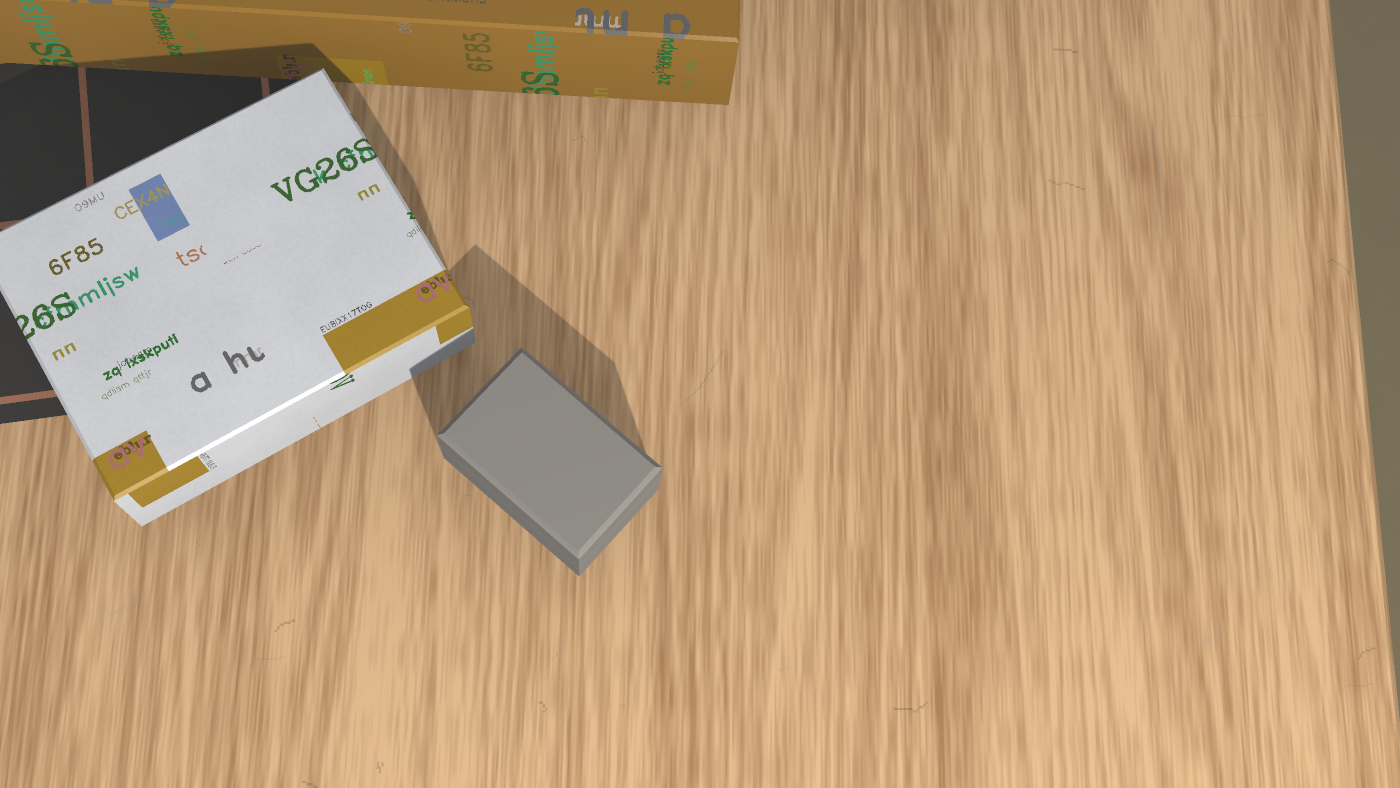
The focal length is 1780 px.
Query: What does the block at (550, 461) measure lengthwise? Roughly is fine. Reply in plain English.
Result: In the real world, the longest dimension of the block at (550, 461) is about 2 inches.
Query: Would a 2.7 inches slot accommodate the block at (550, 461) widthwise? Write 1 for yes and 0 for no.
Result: 1
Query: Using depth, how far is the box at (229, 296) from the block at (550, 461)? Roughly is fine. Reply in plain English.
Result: The 3D distance between the box at (229, 296) and the block at (550, 461) comes to 3 inches.
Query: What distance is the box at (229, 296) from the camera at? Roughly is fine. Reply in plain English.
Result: The estimated depth of the box at (229, 296) from the camera is 16 inches.
